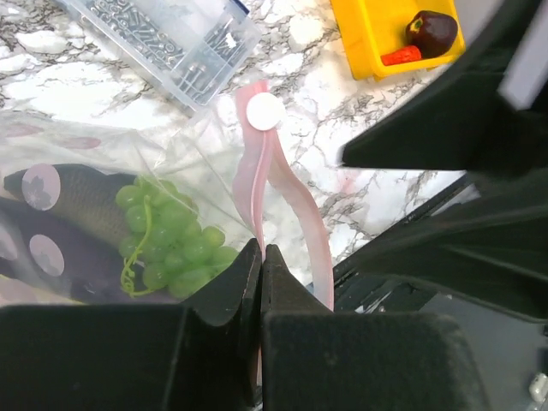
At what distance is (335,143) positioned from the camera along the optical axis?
1.654 feet

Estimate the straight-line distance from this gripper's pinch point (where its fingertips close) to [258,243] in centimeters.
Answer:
1.2

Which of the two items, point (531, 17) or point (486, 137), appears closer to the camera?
point (531, 17)

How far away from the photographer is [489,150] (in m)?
0.188

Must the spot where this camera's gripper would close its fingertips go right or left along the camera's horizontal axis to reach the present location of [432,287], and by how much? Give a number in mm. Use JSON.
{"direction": "right", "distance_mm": 74}

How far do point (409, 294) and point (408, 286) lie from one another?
0.014 metres

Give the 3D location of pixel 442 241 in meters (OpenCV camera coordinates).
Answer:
(0.064, 0.012, 0.128)

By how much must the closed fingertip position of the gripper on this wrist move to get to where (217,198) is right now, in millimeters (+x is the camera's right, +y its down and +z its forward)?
(-62, -32, 247)

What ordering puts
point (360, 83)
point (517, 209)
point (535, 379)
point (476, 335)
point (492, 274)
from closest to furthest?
point (517, 209), point (492, 274), point (360, 83), point (476, 335), point (535, 379)

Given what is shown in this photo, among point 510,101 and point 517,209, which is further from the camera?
point 510,101

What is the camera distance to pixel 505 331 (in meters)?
0.708

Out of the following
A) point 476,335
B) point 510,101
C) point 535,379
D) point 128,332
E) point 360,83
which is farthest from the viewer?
point 535,379

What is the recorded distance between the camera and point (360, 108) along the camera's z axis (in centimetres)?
53.7

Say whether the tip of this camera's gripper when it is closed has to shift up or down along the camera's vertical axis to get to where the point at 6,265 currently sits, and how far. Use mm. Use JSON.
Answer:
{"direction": "down", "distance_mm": 27}

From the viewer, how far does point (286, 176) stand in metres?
0.155

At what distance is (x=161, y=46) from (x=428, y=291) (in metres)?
0.556

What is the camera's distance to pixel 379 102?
562 mm

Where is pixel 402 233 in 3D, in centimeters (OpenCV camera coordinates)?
(5.1, 1.0, 13.5)

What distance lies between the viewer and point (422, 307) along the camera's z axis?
0.574 meters

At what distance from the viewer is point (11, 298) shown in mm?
275

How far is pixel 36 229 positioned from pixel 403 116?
0.967ft

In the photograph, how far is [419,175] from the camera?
1.972 feet

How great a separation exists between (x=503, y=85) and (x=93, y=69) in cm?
36.0

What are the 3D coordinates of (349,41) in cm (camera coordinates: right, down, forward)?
(11.3, -25.7, 51.0)

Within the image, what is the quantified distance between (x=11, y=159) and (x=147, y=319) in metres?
0.345

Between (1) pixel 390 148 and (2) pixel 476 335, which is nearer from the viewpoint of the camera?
(1) pixel 390 148

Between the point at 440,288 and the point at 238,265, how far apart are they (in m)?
0.090
